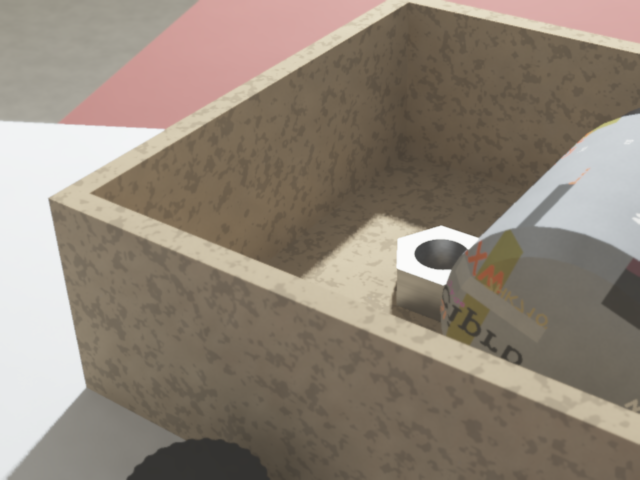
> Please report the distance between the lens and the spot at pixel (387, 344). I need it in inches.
Depth: 9.9 inches.
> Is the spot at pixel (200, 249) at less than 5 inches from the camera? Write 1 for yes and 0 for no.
0
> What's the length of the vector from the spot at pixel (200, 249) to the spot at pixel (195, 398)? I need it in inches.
That's roughly 2.1 inches.
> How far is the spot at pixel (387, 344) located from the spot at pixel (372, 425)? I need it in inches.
They're about 1.2 inches apart.
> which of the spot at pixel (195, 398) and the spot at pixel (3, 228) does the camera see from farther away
The spot at pixel (3, 228) is further away.
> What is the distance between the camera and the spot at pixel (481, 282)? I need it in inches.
Around 11.4 inches.
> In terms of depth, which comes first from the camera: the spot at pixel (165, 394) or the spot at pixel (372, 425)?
That's the spot at pixel (372, 425).
